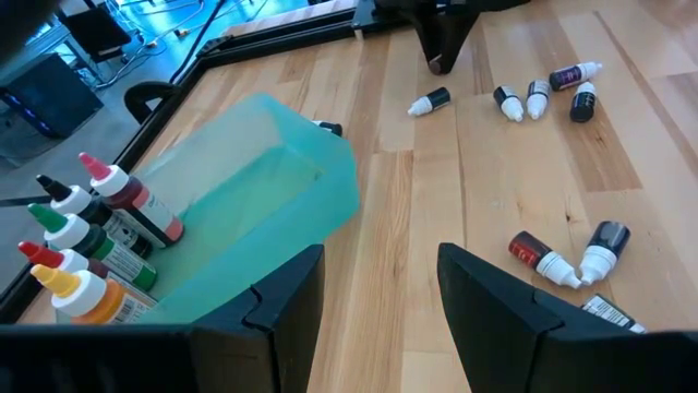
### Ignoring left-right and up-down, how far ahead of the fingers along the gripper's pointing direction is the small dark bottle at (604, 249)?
10.7cm

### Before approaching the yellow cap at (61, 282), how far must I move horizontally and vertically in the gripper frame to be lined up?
19.3cm left, then 6.9cm down

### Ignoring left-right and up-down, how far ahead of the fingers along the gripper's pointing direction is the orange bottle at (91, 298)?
9.5cm

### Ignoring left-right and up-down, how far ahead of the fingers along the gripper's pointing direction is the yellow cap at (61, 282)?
9.3cm

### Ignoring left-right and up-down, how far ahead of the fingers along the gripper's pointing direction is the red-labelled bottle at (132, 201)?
20.6cm

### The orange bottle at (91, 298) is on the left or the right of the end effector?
Left

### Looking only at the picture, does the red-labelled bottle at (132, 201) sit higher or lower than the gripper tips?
Higher

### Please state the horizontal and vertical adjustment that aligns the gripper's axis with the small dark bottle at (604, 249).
15.5cm right, then 5.3cm down

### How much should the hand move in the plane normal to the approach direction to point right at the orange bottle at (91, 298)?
18.0cm left, then 8.3cm down

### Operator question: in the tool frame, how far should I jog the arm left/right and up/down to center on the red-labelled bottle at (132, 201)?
21.3cm left, then 5.6cm down

